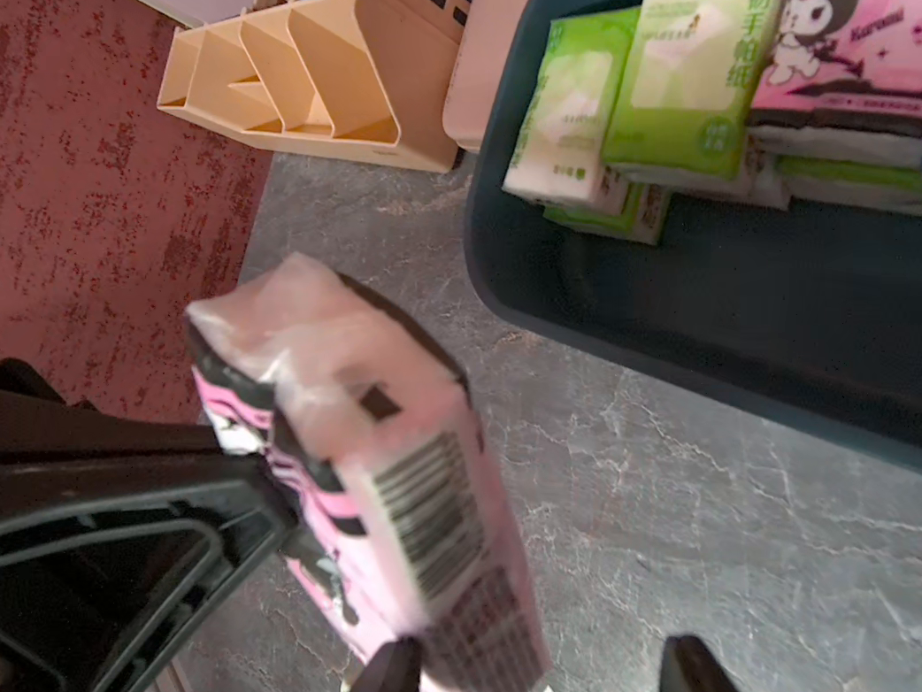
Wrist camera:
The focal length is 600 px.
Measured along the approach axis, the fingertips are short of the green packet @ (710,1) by 17.3 cm.
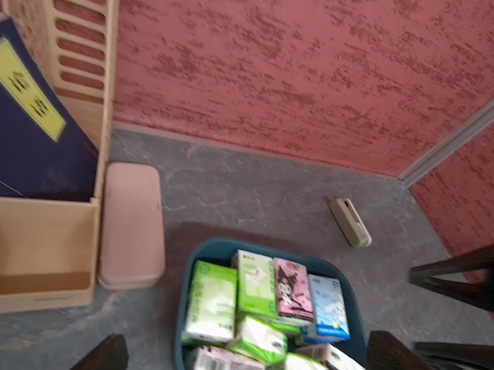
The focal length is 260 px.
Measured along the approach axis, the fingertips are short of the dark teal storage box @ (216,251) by 20.0 cm.
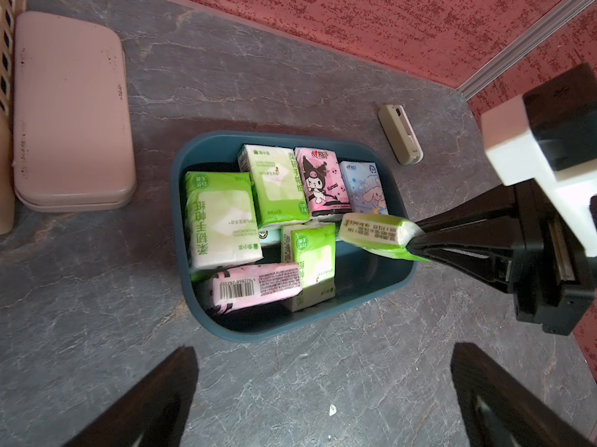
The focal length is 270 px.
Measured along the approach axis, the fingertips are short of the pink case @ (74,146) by 14.0 cm.
